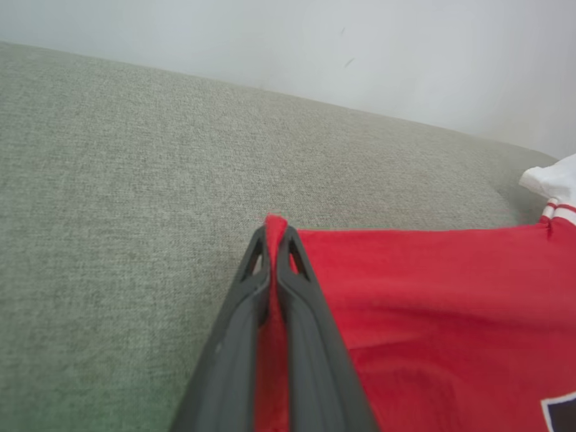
Which is at less depth: the pale wall @ (307, 39) or the surface at (394, 137)?
surface at (394, 137)
Which is at less depth: the surface at (487, 268) or the surface at (112, 190)?
surface at (112, 190)
Which is at less depth: the surface at (498, 13) or the surface at (460, 300)?
surface at (460, 300)
Which is at less depth: the surface at (193, 216) or the surface at (142, 120)?
surface at (193, 216)
how far apart the surface at (460, 300) and the pale wall @ (307, 39)
[inches] Roughly is fine. Just the number.
15
